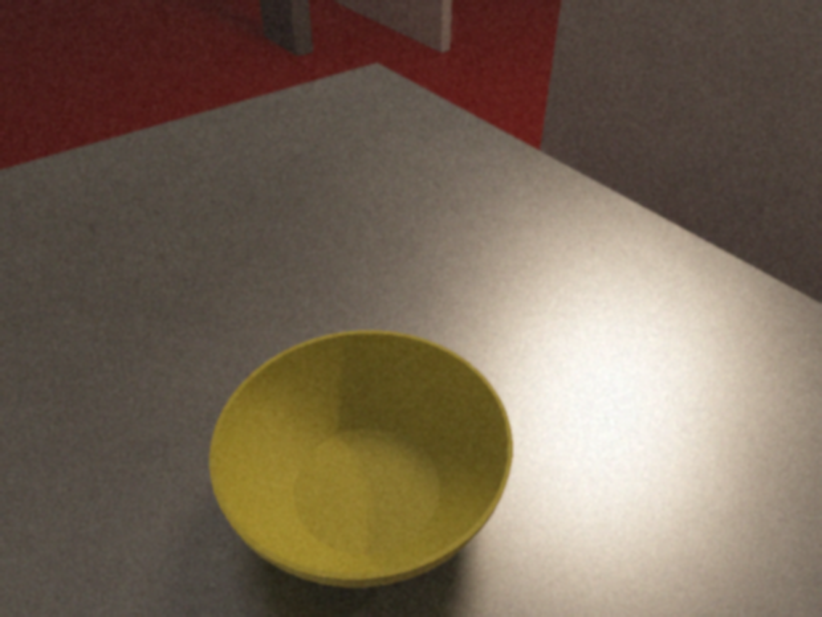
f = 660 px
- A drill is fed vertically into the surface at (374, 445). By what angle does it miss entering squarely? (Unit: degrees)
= 0
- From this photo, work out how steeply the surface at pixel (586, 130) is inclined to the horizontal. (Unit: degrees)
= 90
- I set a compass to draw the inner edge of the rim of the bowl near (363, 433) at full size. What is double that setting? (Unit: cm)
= 10.2
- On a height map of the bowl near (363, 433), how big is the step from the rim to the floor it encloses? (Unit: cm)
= 3.3
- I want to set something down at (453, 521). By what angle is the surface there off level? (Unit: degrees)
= 44
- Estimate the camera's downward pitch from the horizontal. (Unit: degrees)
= 42
